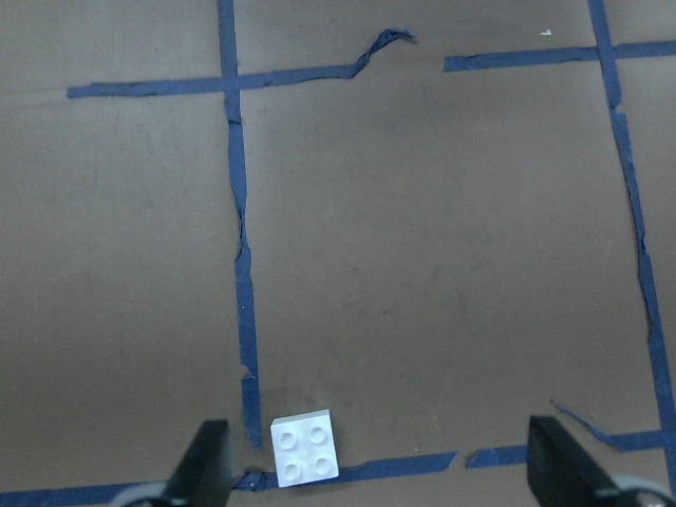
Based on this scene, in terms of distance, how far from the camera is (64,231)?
29.0 cm

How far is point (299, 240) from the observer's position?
291mm

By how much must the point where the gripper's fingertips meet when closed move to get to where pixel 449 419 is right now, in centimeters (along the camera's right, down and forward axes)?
(4.9, 3.6, 11.8)

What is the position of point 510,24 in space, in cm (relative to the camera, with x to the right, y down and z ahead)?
(10.7, -14.5, 31.3)

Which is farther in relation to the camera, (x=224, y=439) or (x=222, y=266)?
(x=222, y=266)

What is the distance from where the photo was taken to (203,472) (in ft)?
0.384

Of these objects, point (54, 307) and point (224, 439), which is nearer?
point (224, 439)

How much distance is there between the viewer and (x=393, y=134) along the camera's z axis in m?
0.301

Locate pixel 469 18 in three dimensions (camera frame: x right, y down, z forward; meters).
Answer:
(0.080, -0.149, 0.313)

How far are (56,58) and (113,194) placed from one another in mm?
98

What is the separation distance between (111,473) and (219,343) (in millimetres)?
92

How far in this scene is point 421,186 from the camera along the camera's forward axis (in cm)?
29.7

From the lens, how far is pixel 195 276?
28.7cm

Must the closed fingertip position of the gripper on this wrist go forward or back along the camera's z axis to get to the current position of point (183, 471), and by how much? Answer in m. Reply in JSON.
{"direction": "back", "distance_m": 0.044}

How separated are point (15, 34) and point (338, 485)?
34.1cm

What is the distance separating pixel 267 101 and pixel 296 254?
3.83 inches

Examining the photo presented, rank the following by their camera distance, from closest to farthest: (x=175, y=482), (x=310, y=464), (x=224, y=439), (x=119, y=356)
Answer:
1. (x=175, y=482)
2. (x=224, y=439)
3. (x=310, y=464)
4. (x=119, y=356)

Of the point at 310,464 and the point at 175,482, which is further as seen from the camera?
the point at 310,464

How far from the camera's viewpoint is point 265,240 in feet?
0.955

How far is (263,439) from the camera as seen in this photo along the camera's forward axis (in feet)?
0.902

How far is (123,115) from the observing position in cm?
30.1

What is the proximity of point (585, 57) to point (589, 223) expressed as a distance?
108 mm

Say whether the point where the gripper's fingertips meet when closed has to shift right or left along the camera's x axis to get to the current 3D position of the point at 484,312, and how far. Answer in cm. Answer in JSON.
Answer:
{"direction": "right", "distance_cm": 7.1}

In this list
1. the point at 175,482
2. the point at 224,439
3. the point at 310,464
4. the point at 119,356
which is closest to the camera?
the point at 175,482

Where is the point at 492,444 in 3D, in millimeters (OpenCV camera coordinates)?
(84, 110, 276)

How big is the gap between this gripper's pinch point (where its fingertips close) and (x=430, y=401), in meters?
0.128

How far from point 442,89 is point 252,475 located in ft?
0.835
